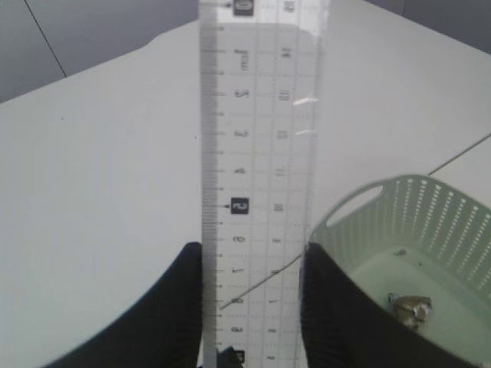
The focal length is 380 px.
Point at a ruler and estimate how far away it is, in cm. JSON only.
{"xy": [261, 44], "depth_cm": 9.9}
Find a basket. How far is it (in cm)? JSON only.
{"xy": [418, 241], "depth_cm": 39.0}
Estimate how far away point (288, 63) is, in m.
0.101
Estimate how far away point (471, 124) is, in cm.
52.1
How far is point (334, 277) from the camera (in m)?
0.094
